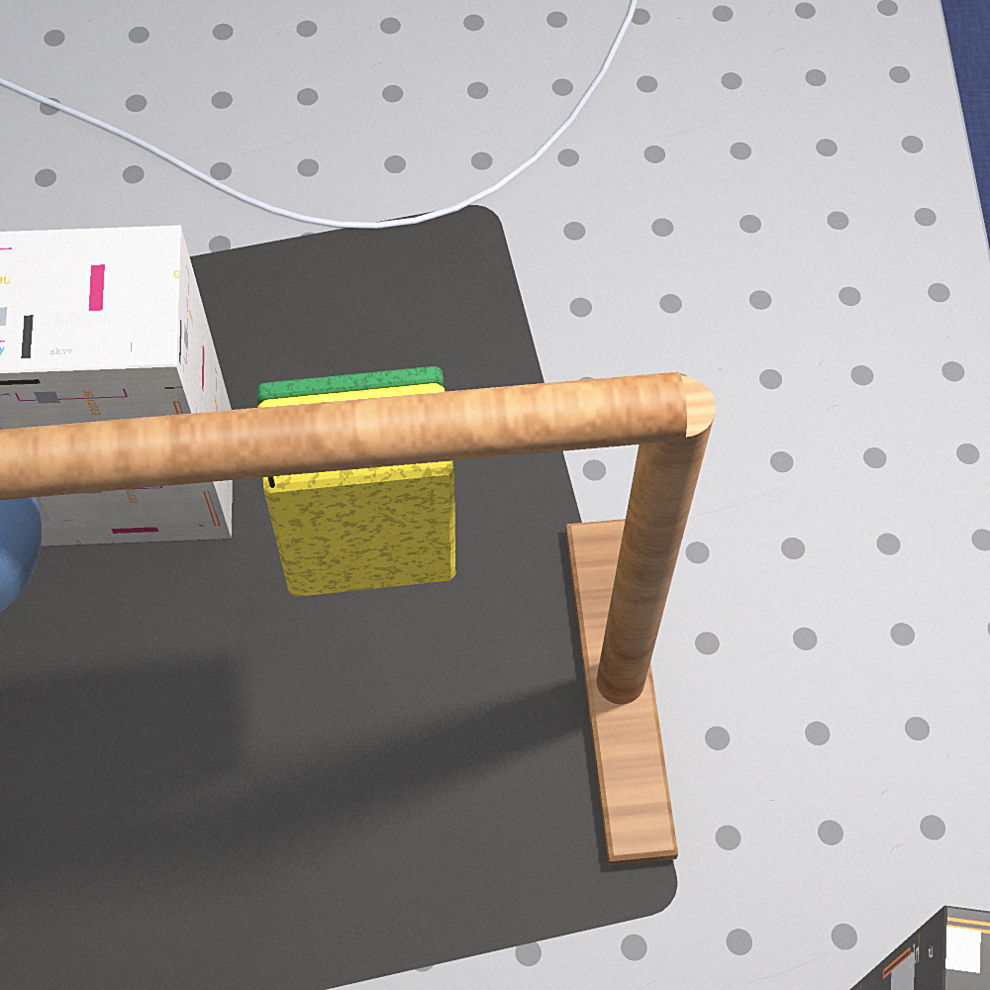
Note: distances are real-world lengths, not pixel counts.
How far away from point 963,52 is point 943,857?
1281mm

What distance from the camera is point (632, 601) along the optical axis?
0.688 meters

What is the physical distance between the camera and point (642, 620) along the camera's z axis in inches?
27.71

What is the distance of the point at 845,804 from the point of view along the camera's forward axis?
79.4 centimetres

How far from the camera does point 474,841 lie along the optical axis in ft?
2.579

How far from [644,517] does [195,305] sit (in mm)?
240

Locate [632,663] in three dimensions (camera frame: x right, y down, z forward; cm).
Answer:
(5.8, 7.1, 75.1)

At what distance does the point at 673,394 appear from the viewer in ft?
1.810

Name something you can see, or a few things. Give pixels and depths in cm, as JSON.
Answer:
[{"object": "box", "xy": [108, 361], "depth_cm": 69.2}]

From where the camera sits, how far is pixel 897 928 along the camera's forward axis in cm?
77.2

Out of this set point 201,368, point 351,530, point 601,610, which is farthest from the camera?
point 601,610

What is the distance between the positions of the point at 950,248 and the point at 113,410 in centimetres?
44.3

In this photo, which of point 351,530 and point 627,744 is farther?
point 627,744

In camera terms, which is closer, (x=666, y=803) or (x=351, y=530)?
(x=351, y=530)

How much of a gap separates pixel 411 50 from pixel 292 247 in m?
0.138

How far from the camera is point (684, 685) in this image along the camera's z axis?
0.817 metres

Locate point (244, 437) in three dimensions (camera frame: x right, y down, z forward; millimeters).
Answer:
(-76, -18, 545)

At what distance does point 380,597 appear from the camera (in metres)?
0.834
